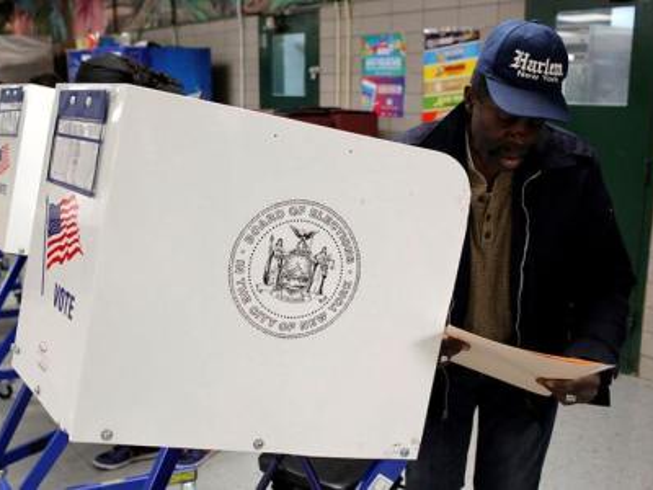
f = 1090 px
Could you tell me whether the navy blue baseball cap at pixel [526, 69] would fit into a gap 0.29 feet wide? (yes/no) no
